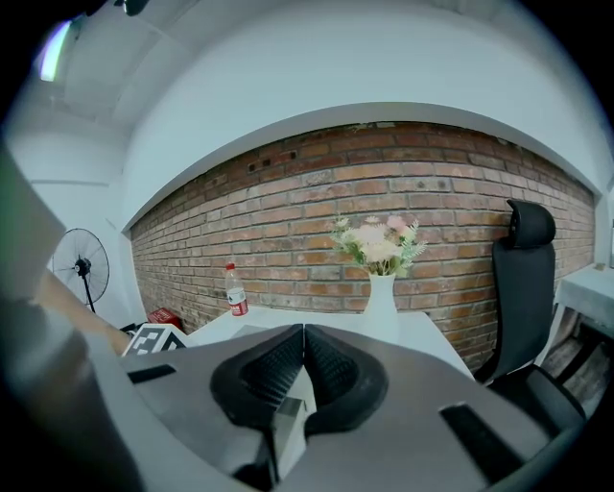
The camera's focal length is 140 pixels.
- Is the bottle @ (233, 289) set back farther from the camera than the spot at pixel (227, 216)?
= no
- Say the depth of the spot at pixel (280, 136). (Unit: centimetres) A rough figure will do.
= 44
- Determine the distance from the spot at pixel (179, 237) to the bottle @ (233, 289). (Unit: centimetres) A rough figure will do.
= 68
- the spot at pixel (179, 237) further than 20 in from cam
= yes
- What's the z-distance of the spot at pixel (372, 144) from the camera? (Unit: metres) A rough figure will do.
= 0.41
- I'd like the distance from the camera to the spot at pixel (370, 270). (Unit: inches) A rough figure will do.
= 12
